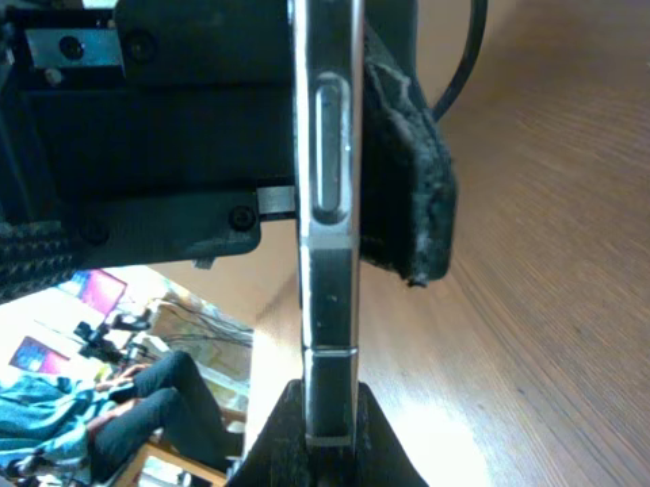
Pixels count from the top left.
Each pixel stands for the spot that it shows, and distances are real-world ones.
Q: Distance of the point at <161, 305> relative to the point at <570, 64>? Roughly is fine.
A: 224 cm
Q: Of the point at <600, 426> and the point at <202, 73>, which lies nearer to the camera?
A: The point at <202, 73>
Q: Tell me if the point at <638, 388> is farther away than the point at <161, 305>.
A: No
Q: Tell me the distance from the viewpoint to the point at <252, 328>. Roughly is fine.
A: 87 cm
